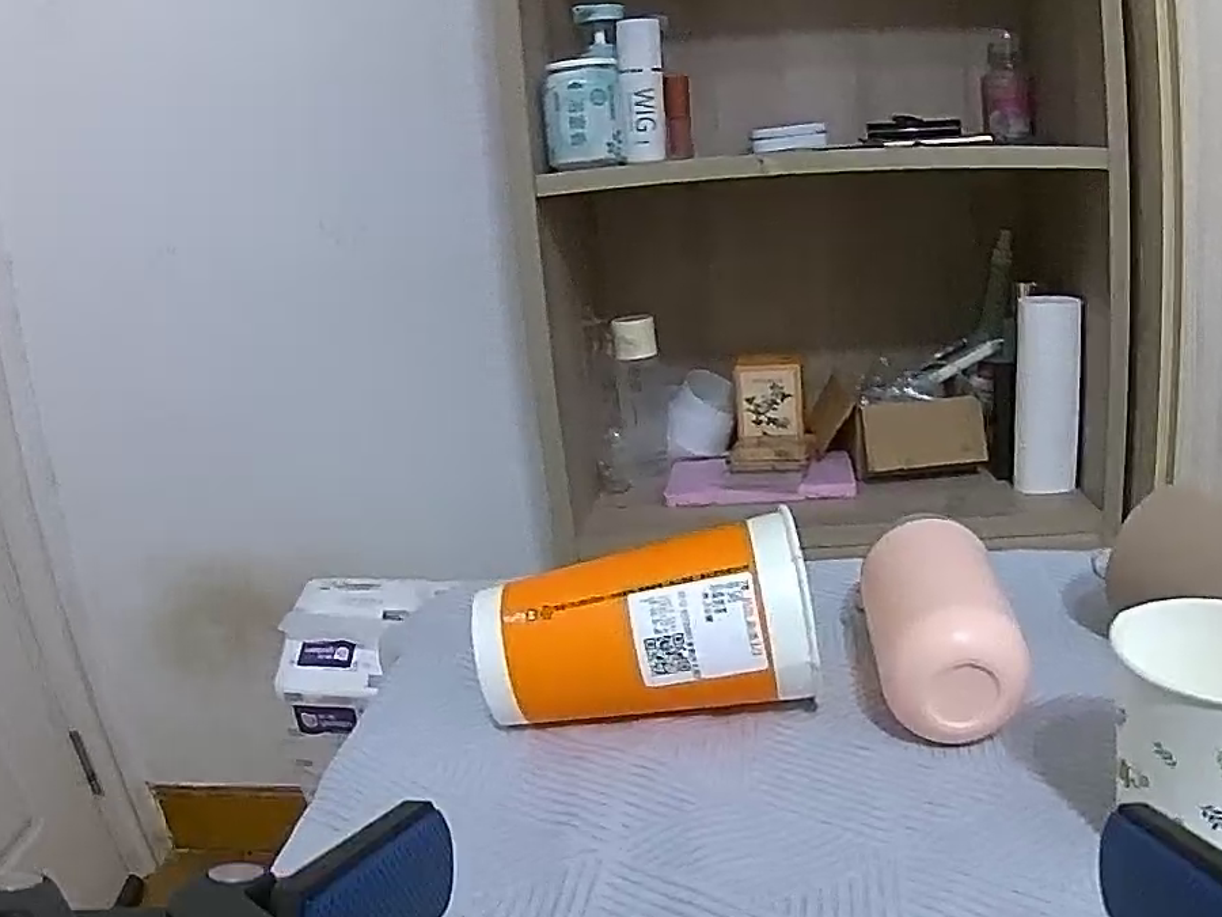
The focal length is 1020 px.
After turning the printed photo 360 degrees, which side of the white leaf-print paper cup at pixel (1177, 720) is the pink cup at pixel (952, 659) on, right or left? left
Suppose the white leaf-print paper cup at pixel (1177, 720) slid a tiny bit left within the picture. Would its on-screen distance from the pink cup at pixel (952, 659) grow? no
